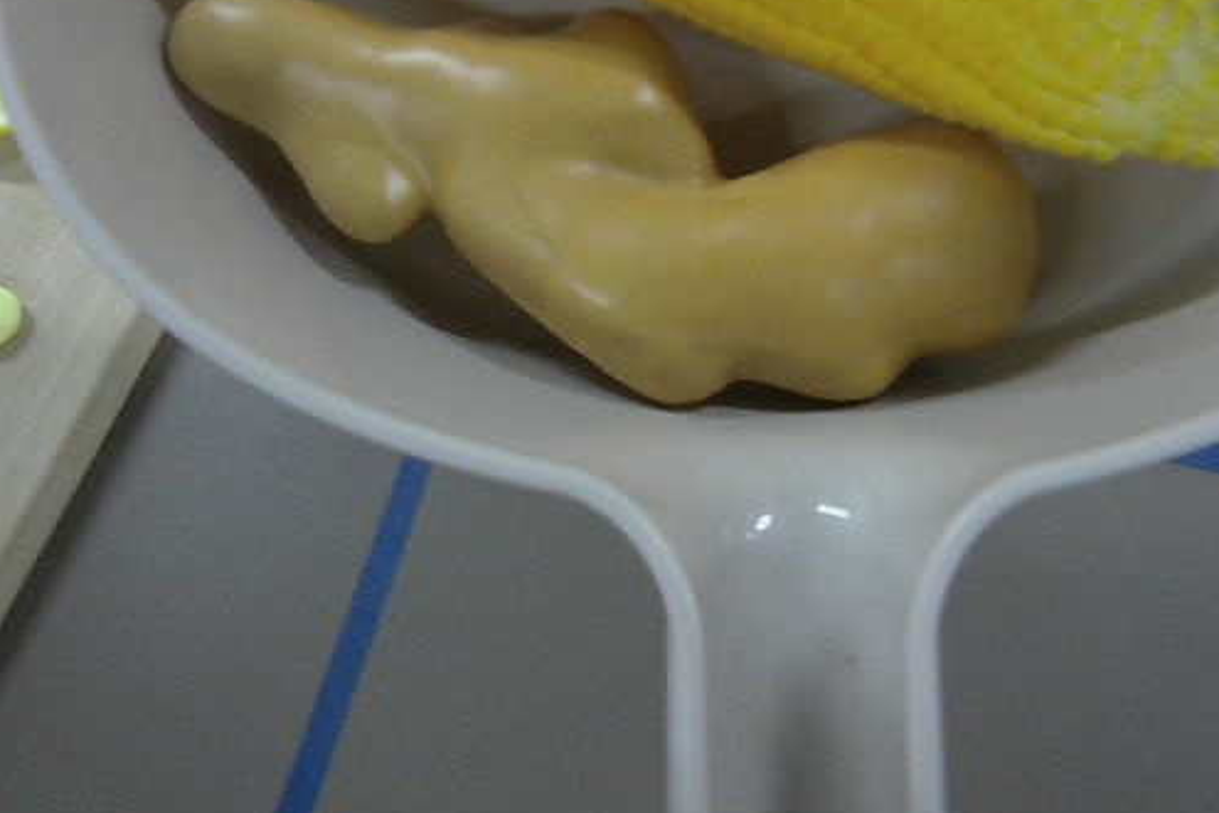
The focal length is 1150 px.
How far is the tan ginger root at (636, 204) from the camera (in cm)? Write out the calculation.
Actual size ≈ 13.2 cm
Opposite edges: (169, 43), (1005, 332)
Apparent size = sqrt((1005 - 169)^2 + (332 - 43)^2) = 885 px
Distance from the camera = focal length * actual size / apparent size = 1150 * 13.2 / 885 = 17.2 cm
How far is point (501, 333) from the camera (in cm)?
17.6
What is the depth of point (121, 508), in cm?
35.4
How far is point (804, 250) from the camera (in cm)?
15.8
